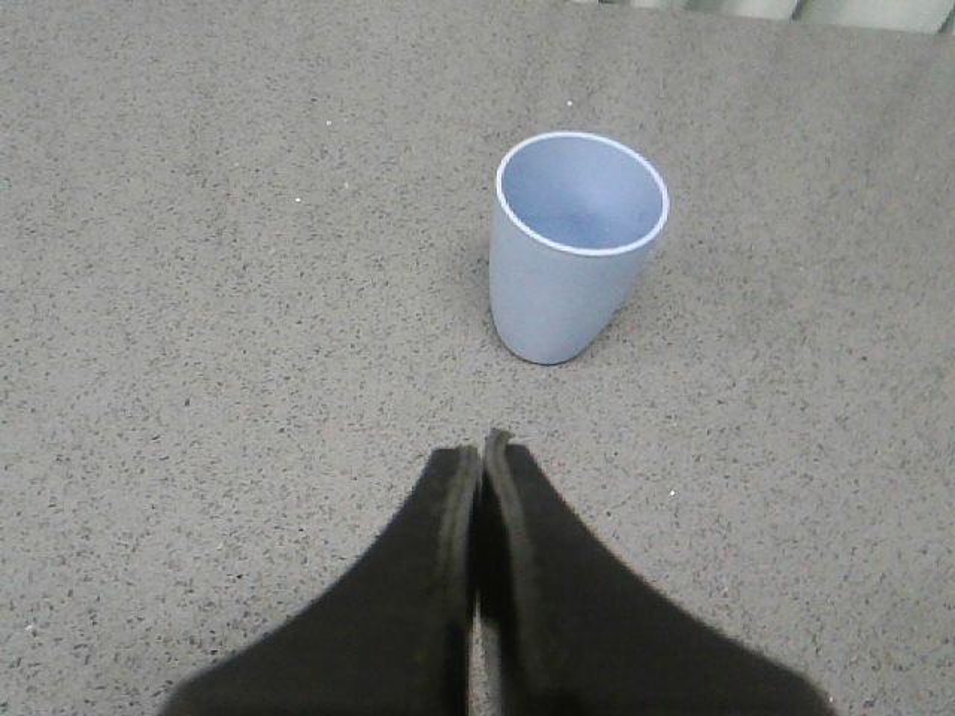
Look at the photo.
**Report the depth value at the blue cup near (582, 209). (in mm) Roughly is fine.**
~379 millimetres

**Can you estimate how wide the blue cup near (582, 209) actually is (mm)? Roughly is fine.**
~71 millimetres

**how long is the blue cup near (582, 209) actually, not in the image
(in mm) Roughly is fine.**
~116 millimetres

